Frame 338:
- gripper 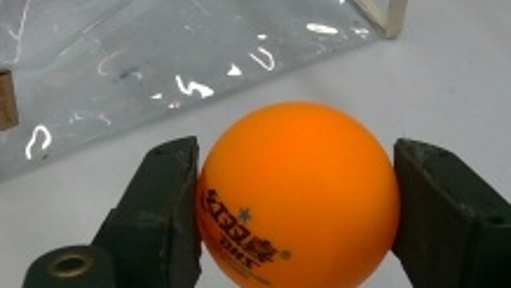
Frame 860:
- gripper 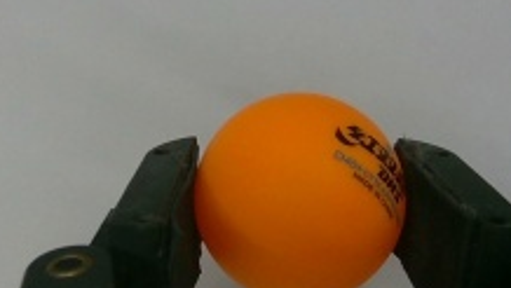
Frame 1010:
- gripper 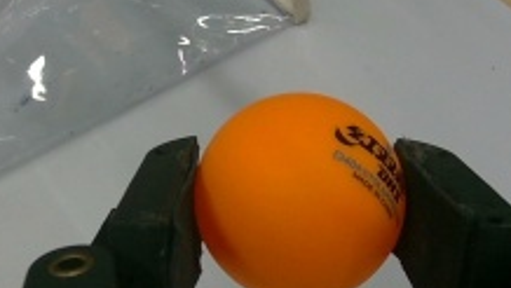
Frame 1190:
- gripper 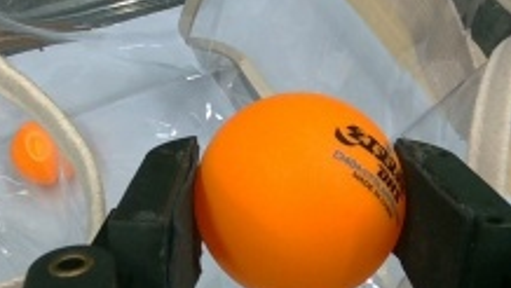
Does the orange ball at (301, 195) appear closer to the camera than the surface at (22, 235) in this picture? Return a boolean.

true

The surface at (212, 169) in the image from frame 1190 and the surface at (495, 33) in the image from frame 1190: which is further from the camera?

the surface at (495, 33) in the image from frame 1190

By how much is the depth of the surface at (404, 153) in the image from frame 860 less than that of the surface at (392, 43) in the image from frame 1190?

32.6 centimetres

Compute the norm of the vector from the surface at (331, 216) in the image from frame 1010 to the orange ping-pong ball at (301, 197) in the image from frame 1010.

0.6 centimetres

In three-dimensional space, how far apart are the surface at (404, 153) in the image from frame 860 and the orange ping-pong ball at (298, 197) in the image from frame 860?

2.8 centimetres

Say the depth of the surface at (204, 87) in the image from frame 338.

27.7 centimetres

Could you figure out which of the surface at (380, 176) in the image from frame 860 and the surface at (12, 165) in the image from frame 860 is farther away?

the surface at (12, 165) in the image from frame 860

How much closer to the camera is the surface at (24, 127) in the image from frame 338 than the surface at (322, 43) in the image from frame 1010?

4.6 centimetres

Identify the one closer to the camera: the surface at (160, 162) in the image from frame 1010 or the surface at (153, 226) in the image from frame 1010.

the surface at (153, 226) in the image from frame 1010

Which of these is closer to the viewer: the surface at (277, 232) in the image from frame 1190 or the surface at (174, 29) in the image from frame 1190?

the surface at (277, 232) in the image from frame 1190

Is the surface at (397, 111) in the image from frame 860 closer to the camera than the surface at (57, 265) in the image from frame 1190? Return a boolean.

false

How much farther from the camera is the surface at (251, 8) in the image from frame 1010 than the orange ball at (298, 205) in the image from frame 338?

23.6 centimetres

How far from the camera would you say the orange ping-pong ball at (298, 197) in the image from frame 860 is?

7.8 centimetres

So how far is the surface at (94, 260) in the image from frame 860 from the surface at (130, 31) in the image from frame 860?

11.8 centimetres

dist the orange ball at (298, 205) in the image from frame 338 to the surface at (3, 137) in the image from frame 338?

21.6 centimetres

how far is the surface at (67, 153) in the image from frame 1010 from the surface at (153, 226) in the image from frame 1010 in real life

19.6 centimetres

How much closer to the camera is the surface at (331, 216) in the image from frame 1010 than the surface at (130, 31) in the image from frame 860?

9.4 centimetres

